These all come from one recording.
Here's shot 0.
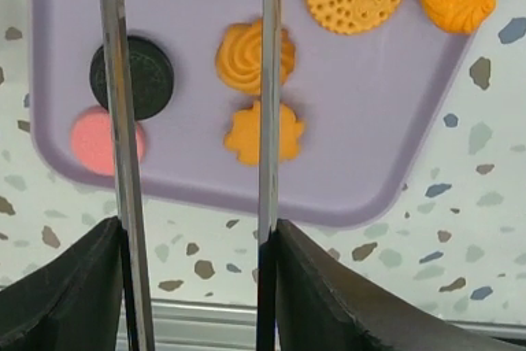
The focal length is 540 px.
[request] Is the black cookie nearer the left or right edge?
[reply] Left
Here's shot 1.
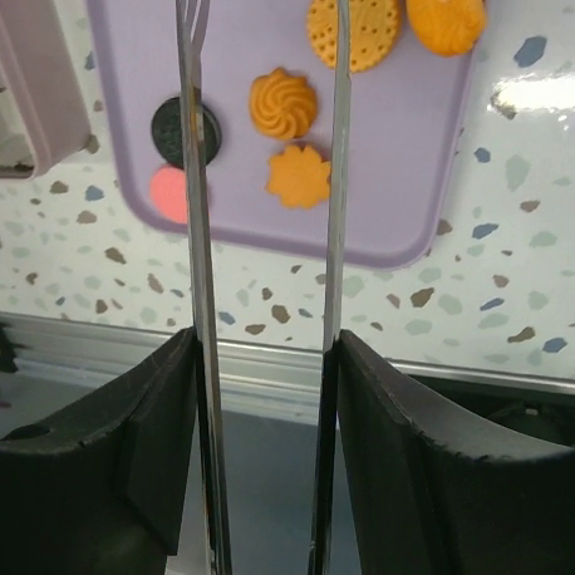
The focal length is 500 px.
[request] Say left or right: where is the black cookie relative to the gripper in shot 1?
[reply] Left
